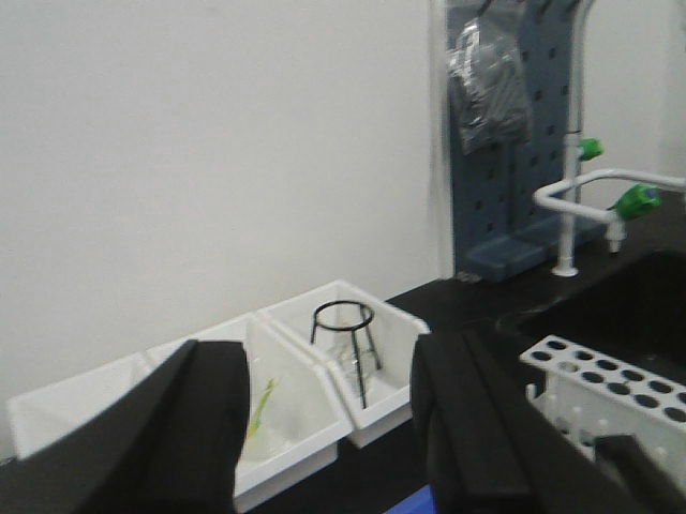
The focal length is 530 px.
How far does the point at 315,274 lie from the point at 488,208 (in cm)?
40.9

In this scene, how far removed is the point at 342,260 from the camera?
0.916 m

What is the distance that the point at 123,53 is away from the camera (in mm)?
636

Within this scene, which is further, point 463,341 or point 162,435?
point 463,341

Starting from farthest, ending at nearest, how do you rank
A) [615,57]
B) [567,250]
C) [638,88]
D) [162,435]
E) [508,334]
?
[638,88] → [615,57] → [567,250] → [508,334] → [162,435]

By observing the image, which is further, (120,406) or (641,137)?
(641,137)

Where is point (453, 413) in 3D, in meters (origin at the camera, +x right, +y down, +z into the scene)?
(0.021, 0.031, 0.093)

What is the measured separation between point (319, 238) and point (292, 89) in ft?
0.800

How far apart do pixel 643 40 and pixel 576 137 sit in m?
0.625

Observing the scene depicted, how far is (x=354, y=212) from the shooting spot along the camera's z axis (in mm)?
906

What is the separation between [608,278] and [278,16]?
0.781 meters

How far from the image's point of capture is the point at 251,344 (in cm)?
74.6

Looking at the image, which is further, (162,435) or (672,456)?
(672,456)

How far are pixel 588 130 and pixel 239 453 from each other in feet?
4.552

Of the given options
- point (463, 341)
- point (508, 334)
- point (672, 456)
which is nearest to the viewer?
point (463, 341)

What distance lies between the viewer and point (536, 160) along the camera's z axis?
1.128 meters

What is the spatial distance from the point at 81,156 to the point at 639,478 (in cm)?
62.5

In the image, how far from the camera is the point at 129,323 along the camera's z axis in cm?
72.1

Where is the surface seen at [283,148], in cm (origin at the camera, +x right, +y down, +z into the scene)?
(-7.3, -13.2, 79.5)

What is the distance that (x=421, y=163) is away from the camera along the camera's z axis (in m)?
0.973

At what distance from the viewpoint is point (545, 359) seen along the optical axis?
2.115 feet

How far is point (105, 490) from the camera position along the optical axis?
0.065m

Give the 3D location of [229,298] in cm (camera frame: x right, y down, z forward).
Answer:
(-15.5, 9.5, 80.3)
